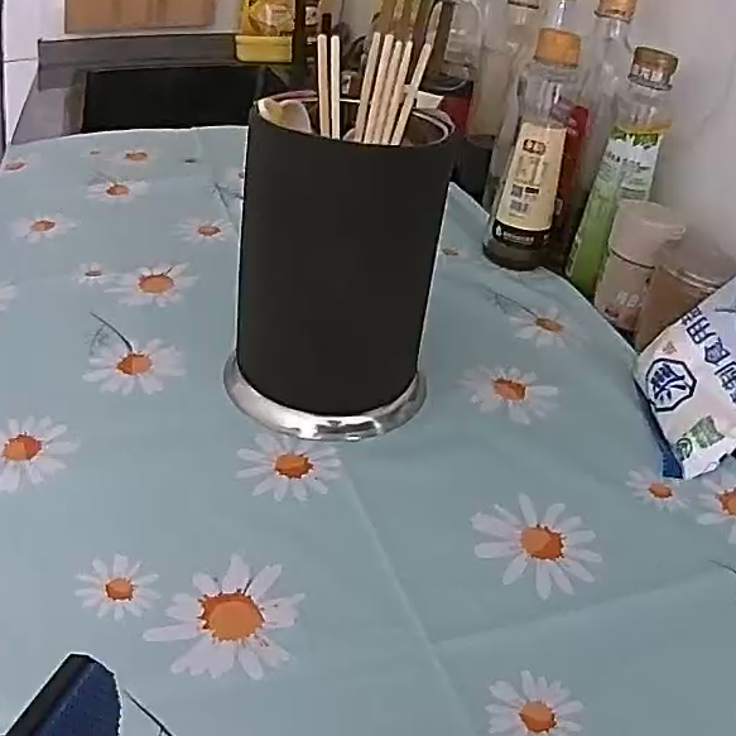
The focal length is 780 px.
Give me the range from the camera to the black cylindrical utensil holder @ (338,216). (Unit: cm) about 35 cm
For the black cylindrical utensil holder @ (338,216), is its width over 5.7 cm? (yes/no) yes
